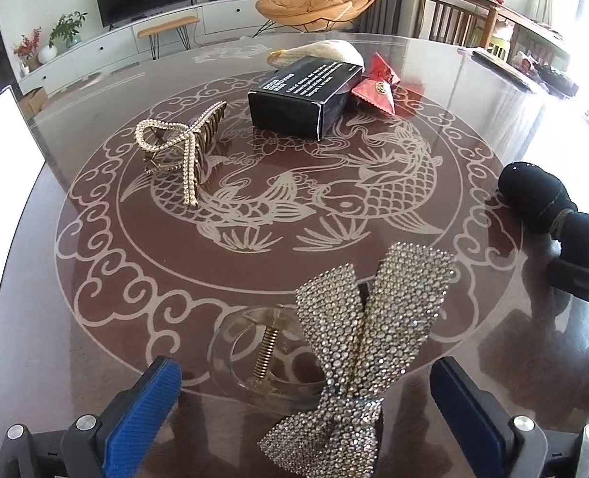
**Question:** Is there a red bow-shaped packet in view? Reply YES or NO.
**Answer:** YES

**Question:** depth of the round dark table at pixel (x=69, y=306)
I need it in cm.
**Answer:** Approximately 13.1 centimeters.

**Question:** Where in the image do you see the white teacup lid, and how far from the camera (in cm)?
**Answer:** I'd need a view that shows the white teacup lid, and this one doesn't.

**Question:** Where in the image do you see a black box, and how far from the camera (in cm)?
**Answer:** (x=301, y=93), 19.3 centimeters

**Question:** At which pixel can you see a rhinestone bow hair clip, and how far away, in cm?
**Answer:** (x=358, y=369), 7.5 centimeters

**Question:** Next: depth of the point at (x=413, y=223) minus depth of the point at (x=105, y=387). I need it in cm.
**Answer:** I'd say 5.9 centimeters.

